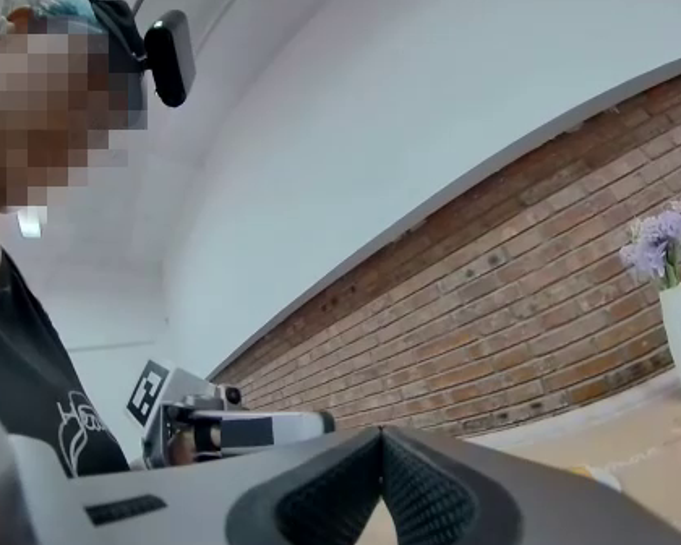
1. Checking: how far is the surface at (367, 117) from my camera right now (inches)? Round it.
approx. 35 in
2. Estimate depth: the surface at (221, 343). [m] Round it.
approx. 1.61 m
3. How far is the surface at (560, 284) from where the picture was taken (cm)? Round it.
approx. 53 cm
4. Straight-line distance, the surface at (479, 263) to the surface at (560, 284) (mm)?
approx. 254 mm
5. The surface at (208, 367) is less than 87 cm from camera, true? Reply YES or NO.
NO
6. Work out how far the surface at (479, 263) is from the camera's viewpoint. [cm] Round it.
approx. 70 cm
